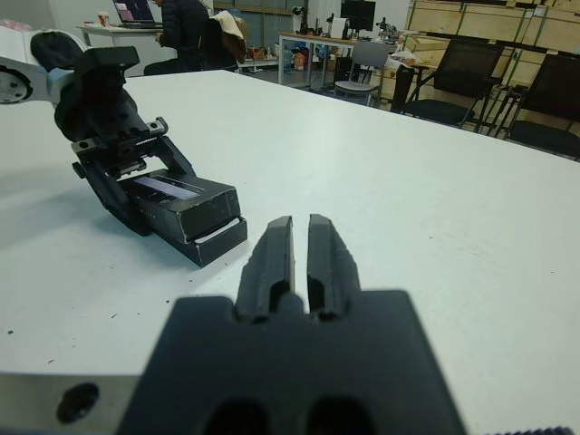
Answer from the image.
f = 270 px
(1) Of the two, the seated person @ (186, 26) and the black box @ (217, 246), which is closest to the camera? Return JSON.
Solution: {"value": "black box"}
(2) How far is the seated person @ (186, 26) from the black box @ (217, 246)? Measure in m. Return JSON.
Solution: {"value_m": 2.089}
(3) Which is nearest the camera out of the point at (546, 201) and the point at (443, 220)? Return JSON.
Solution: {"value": "point at (443, 220)"}
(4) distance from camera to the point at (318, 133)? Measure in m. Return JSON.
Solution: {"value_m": 0.470}
